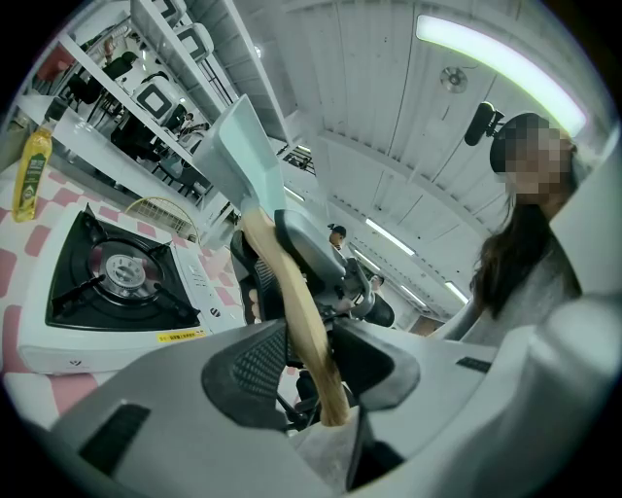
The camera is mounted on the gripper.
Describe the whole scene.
A gripper holds a tool with a wooden handle and a pale blue-green head, above a table with a pink and white cloth. On the left are a portable gas stove and a yellow bottle. A person with long dark hair is on the right, and the room behind has a white ceiling with bright strip lights and more people in the background.

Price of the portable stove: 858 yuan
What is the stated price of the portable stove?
The portable stove is priced at 858 yuan.

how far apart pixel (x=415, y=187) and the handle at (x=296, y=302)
2.36 metres

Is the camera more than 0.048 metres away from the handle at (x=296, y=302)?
Yes

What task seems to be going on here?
Handling a kitchen utensil near a stove.

